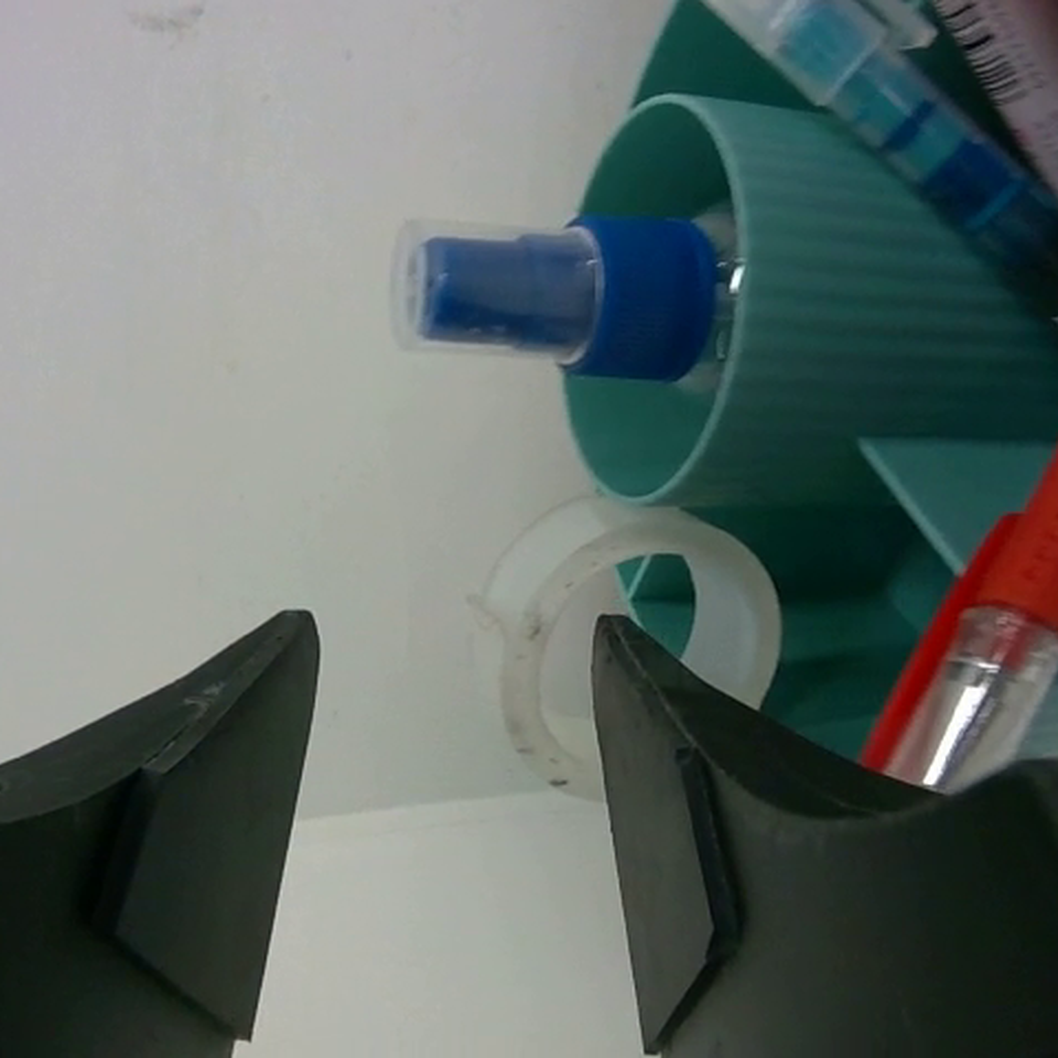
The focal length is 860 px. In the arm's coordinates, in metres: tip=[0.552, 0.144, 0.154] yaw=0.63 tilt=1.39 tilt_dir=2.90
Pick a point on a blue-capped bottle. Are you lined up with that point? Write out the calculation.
Blue-capped bottle: pixel (602, 296)
Where the gripper would land, going straight down: (703, 624)
Offset right in the picture ~ 0.040 m (measured parallel to the ground, though from here the point appears left of the landing spot)
Offset up in the picture ~ 0.049 m
Picture right, in the arm's axes = (cos(yaw), sin(yaw)) = (cos(0.63), sin(0.63)) = (0.808, 0.589)
Picture up, in the arm's axes = (-sin(yaw), cos(yaw)) = (-0.589, 0.808)
Move = offset right * picture right + offset up * picture up = 0.040 * (0.808, 0.589) + 0.049 * (-0.589, 0.808) = (0.003, 0.063) m
New position = tip + move = (0.552, 0.144) + (0.003, 0.063) = (0.555, 0.207) m
Distance to move = sqrt(0.003**2 + 0.063**2) = 0.063 m
Lined up (within 0.02 m)? 0.063 >= 0.02, so no
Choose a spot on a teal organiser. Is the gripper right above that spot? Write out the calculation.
Teal organiser: pixel (887, 413)
Where the gripper would land, going straight down: (703, 624)
Offset right in the picture ~ 0.045 m
Offset up in the picture ~ 0.034 m
Picture right, in the arm's axes = (cos(yaw), sin(yaw)) = (cos(0.63), sin(0.63)) = (0.808, 0.589)
Picture up, in the arm's axes = (-sin(yaw), cos(yaw)) = (-0.589, 0.808)
Move = offset right * picture right + offset up * picture up = 0.045 * (0.808, 0.589) + 0.034 * (-0.589, 0.808) = (0.016, 0.054) m
New position = tip + move = (0.552, 0.144) + (0.016, 0.054) = (0.568, 0.198) m
Distance to move = sqrt(0.016**2 + 0.054**2) = 0.056 m
Lined up (within 0.02 m)? 0.056 >= 0.02, so no
